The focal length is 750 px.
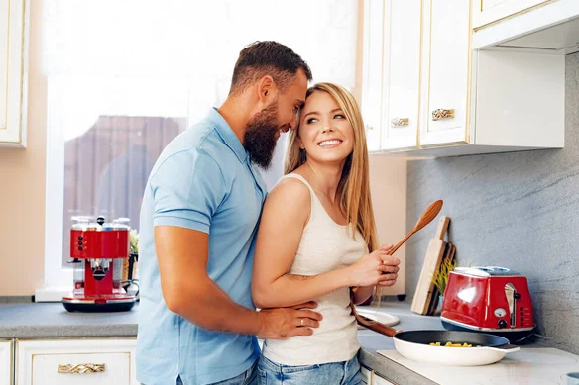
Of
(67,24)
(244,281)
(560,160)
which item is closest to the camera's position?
(244,281)

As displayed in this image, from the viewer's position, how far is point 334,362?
6.21ft

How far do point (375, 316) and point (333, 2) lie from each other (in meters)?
1.32

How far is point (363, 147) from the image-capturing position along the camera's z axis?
6.57 ft

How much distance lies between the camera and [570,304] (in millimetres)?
2119

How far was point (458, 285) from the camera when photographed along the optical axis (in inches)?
90.6

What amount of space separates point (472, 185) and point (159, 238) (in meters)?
1.44

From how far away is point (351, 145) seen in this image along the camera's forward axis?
198cm

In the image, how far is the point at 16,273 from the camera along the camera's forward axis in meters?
2.97

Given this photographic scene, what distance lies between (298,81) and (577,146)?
807 mm

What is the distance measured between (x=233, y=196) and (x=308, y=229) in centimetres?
25

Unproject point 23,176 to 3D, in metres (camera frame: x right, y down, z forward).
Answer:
(-1.05, -0.06, 2.97)

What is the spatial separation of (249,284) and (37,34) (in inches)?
65.7

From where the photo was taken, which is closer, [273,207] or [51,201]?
[273,207]

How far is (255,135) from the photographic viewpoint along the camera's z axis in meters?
1.86

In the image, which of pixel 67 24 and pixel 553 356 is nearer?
pixel 553 356

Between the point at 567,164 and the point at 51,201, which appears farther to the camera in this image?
the point at 51,201

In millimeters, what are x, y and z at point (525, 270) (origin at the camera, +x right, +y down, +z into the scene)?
(731, 242, 2324)

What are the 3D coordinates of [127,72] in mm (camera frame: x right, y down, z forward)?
(-639, -473, 2961)

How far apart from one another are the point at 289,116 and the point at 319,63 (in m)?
1.23

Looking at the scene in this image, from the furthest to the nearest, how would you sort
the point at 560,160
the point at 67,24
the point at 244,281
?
the point at 67,24
the point at 560,160
the point at 244,281

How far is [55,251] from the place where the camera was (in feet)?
10.1

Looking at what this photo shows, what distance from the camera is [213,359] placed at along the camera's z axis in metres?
1.73
